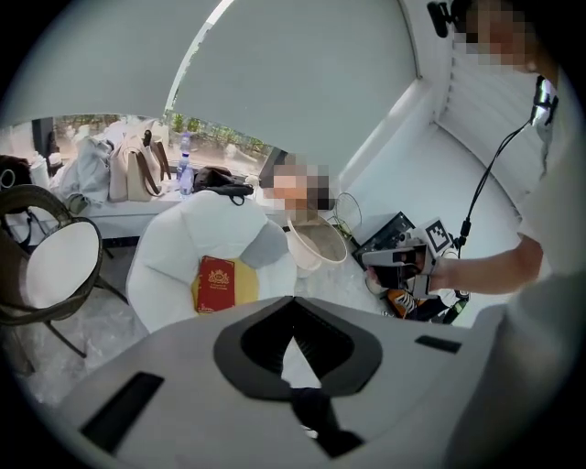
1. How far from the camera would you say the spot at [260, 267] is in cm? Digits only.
89.6
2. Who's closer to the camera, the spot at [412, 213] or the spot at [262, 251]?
spot at [262, 251]
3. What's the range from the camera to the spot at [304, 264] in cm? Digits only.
109.2
